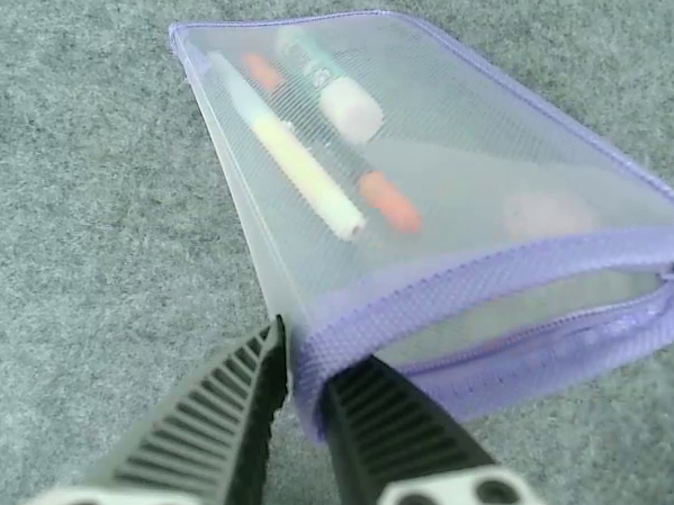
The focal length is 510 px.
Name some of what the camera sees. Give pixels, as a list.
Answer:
- translucent pouch (422, 172)

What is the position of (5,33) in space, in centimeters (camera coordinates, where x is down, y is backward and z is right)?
(-10.5, -24.0, -15.9)

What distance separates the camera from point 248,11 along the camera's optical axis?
261 mm

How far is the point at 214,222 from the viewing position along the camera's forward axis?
262mm

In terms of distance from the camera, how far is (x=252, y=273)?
0.268 m

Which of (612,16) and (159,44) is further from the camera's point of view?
(612,16)

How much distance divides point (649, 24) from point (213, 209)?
0.917 feet

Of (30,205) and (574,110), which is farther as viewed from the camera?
(574,110)

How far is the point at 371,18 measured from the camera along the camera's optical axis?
10.58 inches

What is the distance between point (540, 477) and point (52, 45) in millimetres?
352

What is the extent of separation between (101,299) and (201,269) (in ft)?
0.166

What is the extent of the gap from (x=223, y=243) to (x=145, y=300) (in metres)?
0.048

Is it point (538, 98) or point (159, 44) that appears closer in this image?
point (159, 44)

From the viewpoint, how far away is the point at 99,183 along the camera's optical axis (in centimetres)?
25.1

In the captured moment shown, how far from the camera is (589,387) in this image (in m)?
0.308

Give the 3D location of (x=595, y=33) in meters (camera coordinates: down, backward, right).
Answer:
(-0.128, -0.299, 0.151)

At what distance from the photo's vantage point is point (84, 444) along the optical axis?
0.254 m

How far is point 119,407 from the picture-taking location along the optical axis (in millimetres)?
256
